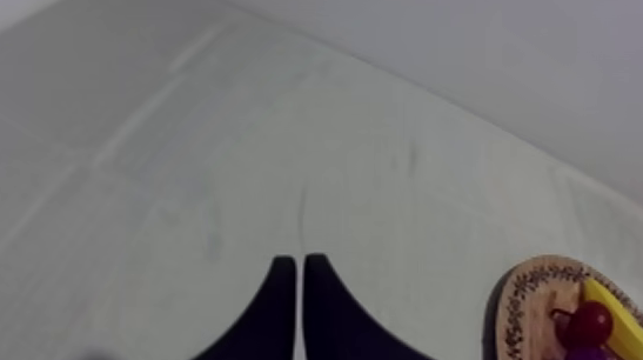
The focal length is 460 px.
the point at (x=496, y=53) depth (from camera) ... 62.4 cm
the point at (x=417, y=341) or the point at (x=111, y=137) in front ... The point at (x=417, y=341)
depth to the point at (x=642, y=74) ... 56.6 cm
